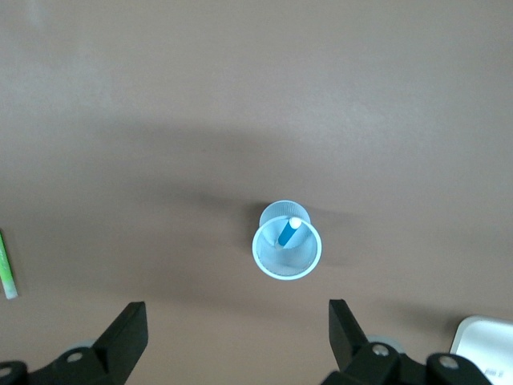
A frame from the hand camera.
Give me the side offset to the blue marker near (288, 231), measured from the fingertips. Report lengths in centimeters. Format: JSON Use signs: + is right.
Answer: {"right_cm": 5.2}
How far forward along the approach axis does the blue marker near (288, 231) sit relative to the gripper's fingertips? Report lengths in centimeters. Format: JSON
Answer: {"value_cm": 24.6}
